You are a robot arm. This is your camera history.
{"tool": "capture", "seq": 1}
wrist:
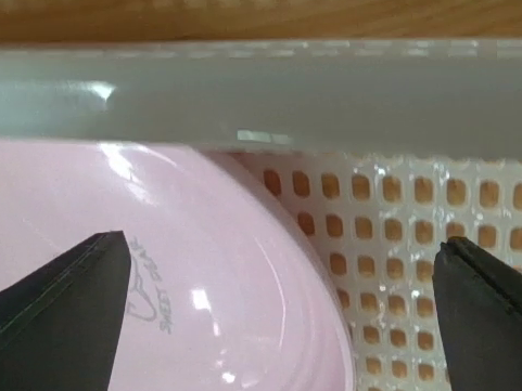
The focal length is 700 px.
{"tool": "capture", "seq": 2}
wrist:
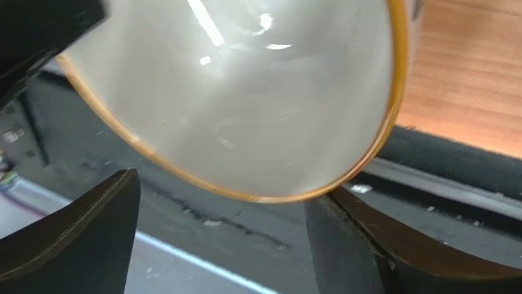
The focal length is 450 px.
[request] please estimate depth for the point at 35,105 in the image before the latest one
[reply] 11 cm from the camera.
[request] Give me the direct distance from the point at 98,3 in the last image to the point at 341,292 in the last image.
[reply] About 11 cm apart.
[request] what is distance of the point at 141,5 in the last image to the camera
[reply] Maybe 15 cm.
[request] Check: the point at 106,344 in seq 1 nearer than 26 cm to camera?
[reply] yes
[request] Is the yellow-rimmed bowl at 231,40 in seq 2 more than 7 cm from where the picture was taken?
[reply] yes
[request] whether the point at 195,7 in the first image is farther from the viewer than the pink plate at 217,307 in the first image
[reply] no
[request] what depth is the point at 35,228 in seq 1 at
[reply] I'd estimate 27 cm.
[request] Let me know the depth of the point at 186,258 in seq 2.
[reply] The point at 186,258 in seq 2 sits about 32 cm away.
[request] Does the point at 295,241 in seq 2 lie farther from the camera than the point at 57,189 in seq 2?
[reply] no
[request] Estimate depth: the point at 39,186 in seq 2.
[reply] The camera is 34 cm from the point at 39,186 in seq 2.
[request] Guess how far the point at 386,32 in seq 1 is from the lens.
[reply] Looks like 19 cm.
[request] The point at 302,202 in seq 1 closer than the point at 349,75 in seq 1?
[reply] no
